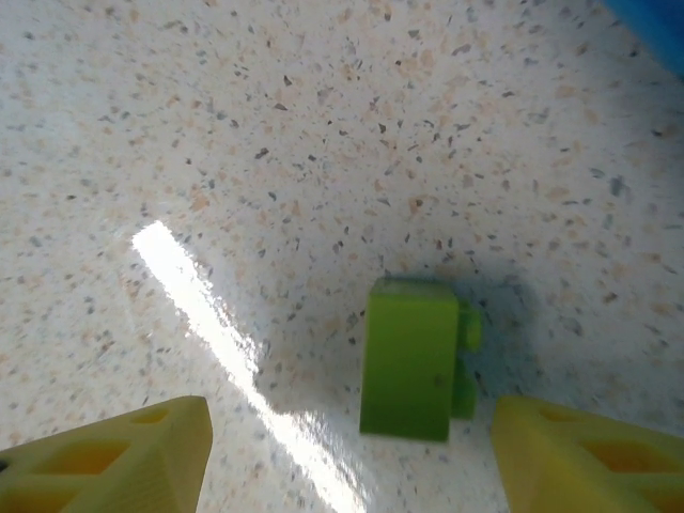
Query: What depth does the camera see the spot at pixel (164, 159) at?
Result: The distance between the lens and the spot at pixel (164, 159) is 12.7 cm.
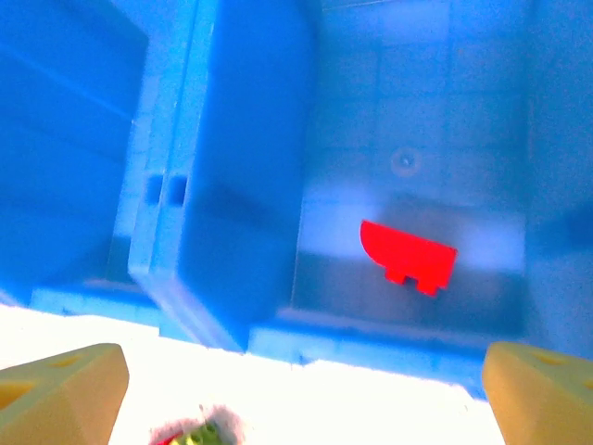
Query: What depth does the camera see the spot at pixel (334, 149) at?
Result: The distance between the lens and the spot at pixel (334, 149) is 23.1 cm.
